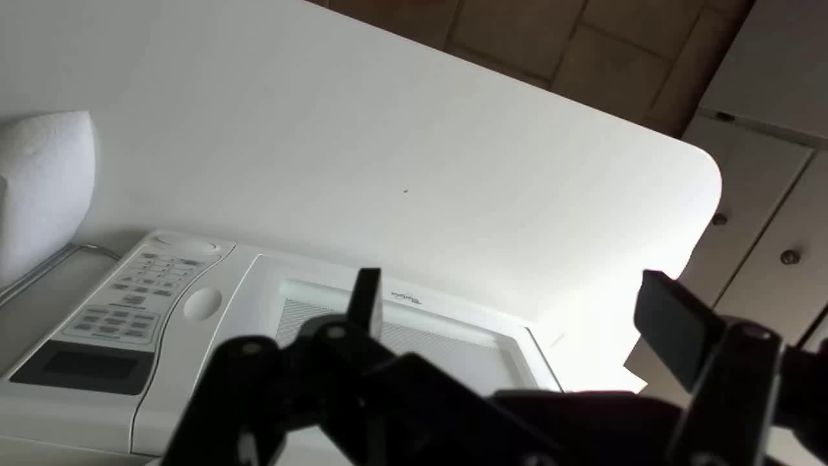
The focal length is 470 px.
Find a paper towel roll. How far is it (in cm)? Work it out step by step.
Position in the image: (47, 143)
Opposite edges: (47, 115), (47, 257)
Apparent span = 257 - 115 = 142 px
Real span ≈ 16.2 cm
Depth = focal length * real span / apparent span = 470 * 16.2 / 142 = 53.6 cm
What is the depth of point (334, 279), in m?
0.58
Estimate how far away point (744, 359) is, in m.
0.10
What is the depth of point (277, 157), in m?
0.56
